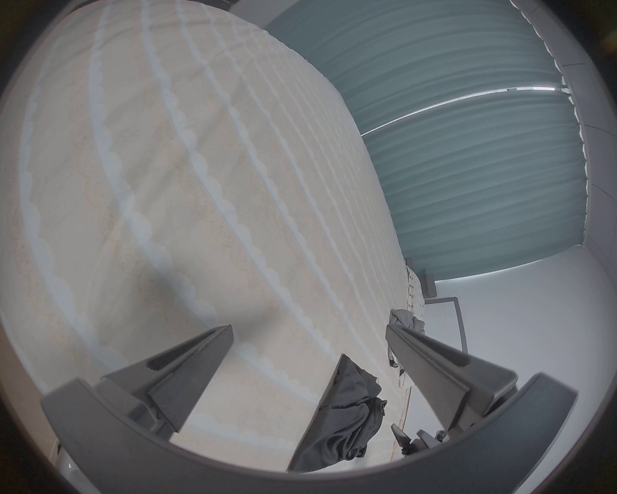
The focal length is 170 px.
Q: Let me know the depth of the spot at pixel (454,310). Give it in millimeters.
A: 1158 mm.
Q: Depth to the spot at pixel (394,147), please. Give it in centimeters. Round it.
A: 117 cm.
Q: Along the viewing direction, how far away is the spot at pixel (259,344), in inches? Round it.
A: 6 in.
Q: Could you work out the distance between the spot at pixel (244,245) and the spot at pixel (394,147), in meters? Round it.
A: 1.53 m.
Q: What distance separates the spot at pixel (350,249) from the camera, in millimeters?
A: 376 mm.
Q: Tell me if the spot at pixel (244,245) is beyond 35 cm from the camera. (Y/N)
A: N.
